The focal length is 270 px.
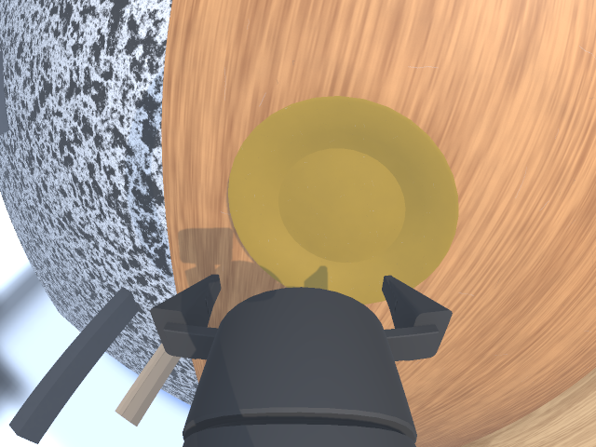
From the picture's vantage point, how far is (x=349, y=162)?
0.711 ft

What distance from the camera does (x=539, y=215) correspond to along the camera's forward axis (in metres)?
0.18

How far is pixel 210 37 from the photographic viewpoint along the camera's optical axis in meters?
0.19

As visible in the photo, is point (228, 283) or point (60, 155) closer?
point (228, 283)

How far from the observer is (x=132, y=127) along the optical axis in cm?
101.6

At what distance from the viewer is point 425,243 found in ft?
0.73

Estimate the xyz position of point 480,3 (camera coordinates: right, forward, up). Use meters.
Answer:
(0.135, 0.120, 0.162)

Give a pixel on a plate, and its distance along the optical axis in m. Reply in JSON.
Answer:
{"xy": [343, 197], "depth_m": 0.235}

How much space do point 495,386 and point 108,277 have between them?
245.1 cm

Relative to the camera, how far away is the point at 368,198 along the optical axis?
9.00 inches

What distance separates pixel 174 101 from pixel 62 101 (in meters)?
1.61

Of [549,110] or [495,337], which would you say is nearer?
[549,110]

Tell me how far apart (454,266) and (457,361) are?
0.19 meters

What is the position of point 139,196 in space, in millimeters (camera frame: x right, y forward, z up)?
(-813, 1226, 136)

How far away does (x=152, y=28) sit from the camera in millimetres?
754

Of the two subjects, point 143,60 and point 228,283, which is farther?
point 143,60

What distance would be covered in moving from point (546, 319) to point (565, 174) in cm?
20.7

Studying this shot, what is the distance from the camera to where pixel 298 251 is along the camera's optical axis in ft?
0.91
